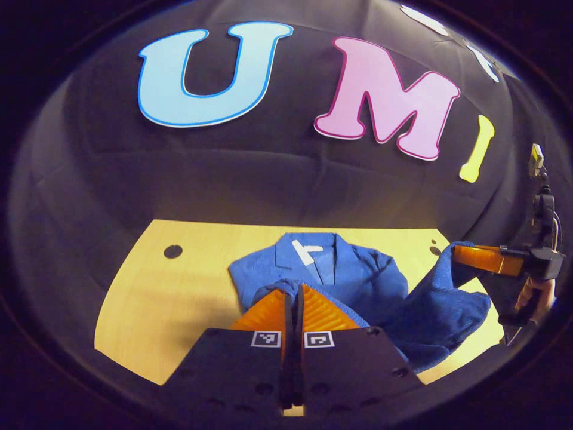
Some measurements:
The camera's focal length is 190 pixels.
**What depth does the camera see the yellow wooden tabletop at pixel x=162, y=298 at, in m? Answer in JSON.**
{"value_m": 0.33}

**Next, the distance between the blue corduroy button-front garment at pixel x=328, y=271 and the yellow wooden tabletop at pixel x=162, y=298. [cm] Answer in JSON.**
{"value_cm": 41}

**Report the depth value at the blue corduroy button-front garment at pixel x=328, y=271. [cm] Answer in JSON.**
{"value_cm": 45}

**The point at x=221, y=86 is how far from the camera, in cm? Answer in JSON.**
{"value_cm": 26}

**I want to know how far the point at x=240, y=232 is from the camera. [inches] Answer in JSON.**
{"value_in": 21}

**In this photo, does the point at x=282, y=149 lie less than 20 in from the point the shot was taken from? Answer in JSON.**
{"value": true}

